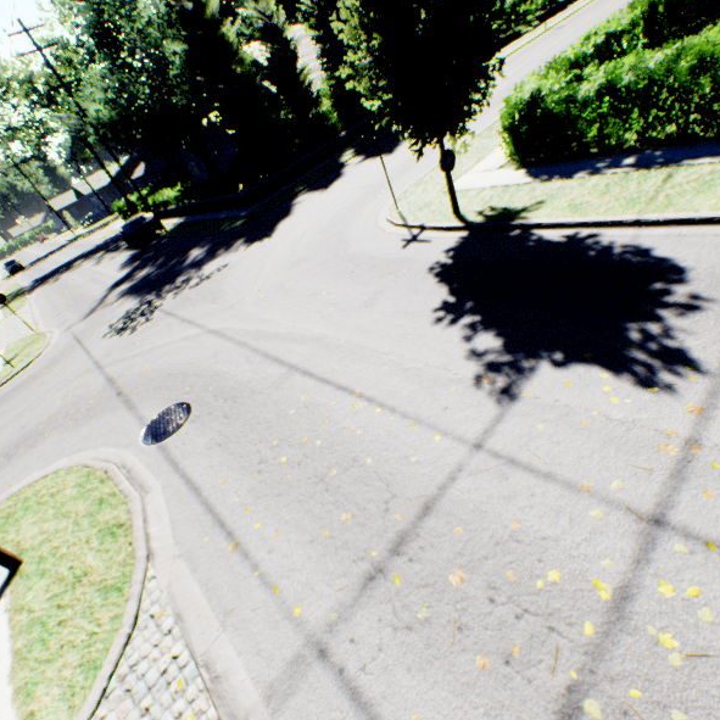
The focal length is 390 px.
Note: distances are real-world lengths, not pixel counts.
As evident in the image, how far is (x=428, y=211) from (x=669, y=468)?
29.9 ft

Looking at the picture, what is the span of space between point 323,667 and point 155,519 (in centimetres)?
363

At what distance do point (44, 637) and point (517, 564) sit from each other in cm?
581

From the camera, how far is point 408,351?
6659 millimetres

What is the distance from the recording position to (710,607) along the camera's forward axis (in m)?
2.89

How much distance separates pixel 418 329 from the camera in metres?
7.06

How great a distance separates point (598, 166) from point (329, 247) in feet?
23.7

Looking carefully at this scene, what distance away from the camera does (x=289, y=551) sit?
4.55m

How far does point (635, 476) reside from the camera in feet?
12.4

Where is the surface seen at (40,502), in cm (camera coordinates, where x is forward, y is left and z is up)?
(722, 601, -269)

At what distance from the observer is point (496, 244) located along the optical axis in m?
8.42

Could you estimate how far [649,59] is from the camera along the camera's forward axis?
8.51m

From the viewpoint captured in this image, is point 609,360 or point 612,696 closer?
point 612,696

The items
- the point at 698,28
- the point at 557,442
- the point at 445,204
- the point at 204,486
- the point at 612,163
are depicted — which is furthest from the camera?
the point at 698,28

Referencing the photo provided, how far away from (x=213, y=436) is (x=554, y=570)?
5606mm

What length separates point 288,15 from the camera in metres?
66.1

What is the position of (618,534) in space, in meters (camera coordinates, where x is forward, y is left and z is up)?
(3.46, -2.30, -1.55)

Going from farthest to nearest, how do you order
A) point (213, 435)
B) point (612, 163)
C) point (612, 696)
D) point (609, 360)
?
point (612, 163)
point (213, 435)
point (609, 360)
point (612, 696)

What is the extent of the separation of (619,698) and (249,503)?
4303mm

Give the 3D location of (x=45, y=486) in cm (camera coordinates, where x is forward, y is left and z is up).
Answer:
(758, 621, -251)

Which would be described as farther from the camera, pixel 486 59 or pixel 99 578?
pixel 486 59

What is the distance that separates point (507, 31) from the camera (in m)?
7.32

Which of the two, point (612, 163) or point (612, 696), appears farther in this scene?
point (612, 163)
